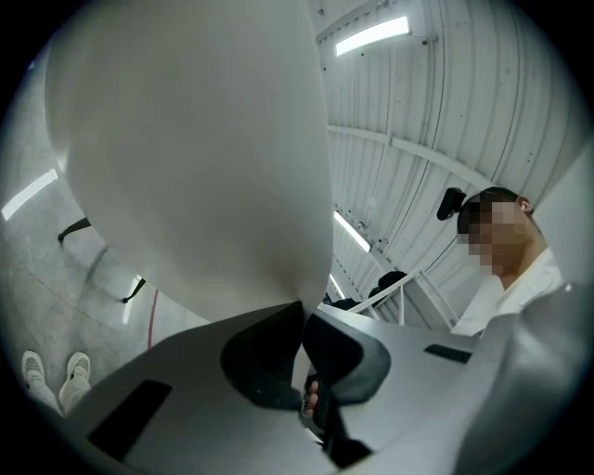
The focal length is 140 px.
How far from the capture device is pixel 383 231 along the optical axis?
2.128m

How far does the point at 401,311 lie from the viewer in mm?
585

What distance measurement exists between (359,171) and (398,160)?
0.746 meters

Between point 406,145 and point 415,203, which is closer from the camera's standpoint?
point 406,145

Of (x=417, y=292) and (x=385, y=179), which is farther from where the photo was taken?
(x=385, y=179)

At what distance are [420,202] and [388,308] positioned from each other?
4.317ft

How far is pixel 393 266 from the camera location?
2.072 m

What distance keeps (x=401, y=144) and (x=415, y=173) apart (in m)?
0.393

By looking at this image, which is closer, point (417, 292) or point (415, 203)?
point (417, 292)

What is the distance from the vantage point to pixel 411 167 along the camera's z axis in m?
1.325

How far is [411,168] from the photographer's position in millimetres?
1333

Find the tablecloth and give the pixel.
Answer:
[195, 149]

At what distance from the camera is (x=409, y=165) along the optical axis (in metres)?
1.339

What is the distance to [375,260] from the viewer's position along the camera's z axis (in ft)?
7.362

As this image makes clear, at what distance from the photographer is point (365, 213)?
2371 millimetres

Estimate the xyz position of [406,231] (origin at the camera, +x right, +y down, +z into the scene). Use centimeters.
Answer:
(152.9, -7.5, 171.5)

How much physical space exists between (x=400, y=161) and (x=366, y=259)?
1927mm

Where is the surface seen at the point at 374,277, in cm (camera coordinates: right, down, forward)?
(153.1, 83.4, 257.7)
